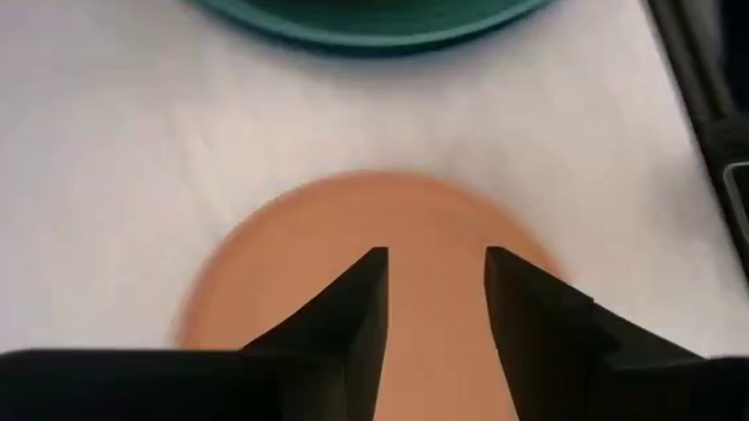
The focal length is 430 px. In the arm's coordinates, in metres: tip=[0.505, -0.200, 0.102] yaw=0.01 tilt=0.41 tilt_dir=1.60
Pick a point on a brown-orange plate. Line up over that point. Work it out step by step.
Brown-orange plate: at (364, 233)
Going straight down, the gripper lands at: (418, 241)
Gap right in the image: about -0.026 m
Gap up in the image: about 0.004 m
Image right, in the arm's axes = (cos(yaw), sin(yaw)) = (cos(0.01), sin(0.01)) = (1.000, 0.010)
Image up, in the arm's axes = (-sin(yaw), cos(yaw)) = (-0.010, 1.000)
Move = gap right * image right + gap up * image up = -0.026 * (1.000, 0.010) + 0.004 * (-0.010, 1.000) = (-0.026, 0.004) m
Target = tip + move = (0.505, -0.200) + (-0.026, 0.004) = (0.479, -0.196) m
Length of the move = sqrt((-0.026)^2 + 0.004^2) = 0.026 m
Lined up before moving (within 0.02 m)? 0.026 >= 0.02, so no
